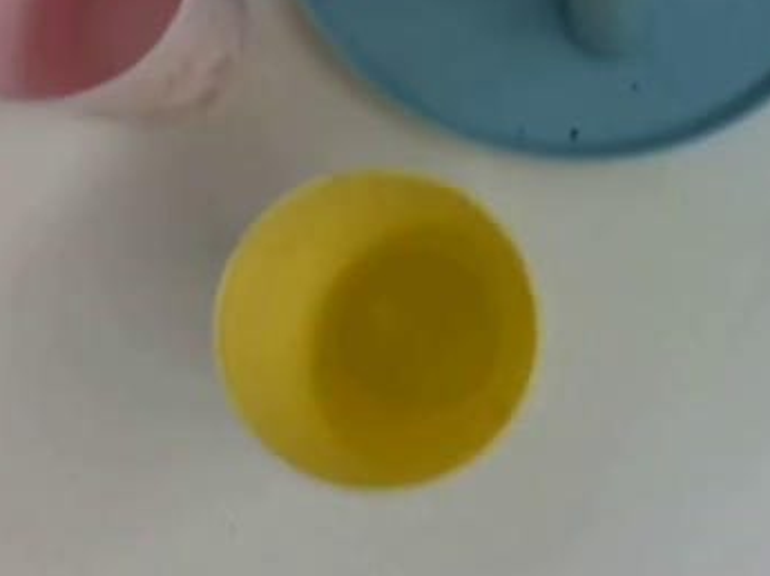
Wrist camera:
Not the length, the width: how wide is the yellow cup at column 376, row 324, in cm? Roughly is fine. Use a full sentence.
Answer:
From the image, the width of the yellow cup at column 376, row 324 is estimated at 9 centimeters.
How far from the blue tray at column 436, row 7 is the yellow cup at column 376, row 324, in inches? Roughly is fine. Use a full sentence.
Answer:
distance from the yellow cup at column 376, row 324 to the blue tray at column 436, row 7 is roughly 4 inches
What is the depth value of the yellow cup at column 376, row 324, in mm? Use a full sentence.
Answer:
In this image, the depth of the yellow cup at column 376, row 324 is roughly 407 millimeters.
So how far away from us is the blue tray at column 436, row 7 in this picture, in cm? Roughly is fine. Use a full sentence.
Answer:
Along the camera's viewing axis, the blue tray at column 436, row 7 is 42 centimeters out.
